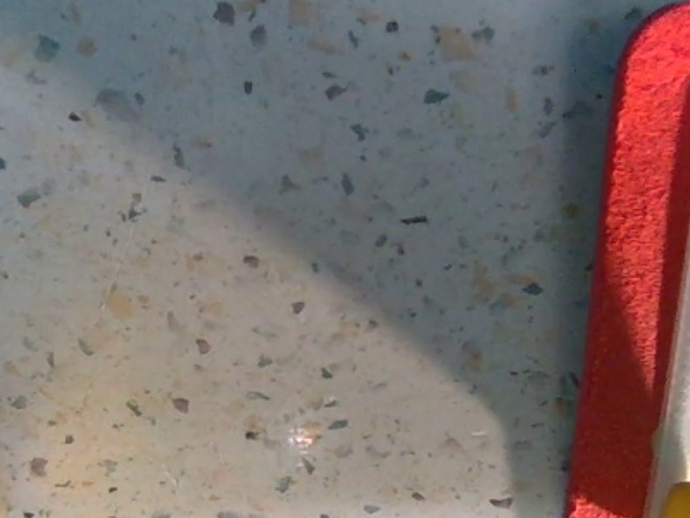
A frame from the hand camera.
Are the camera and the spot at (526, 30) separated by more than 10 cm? No.
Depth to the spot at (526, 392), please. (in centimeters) 9.2
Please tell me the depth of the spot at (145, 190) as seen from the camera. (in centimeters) 8.3
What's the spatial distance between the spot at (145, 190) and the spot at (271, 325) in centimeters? 2.4
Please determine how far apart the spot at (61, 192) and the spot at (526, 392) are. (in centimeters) 6.7
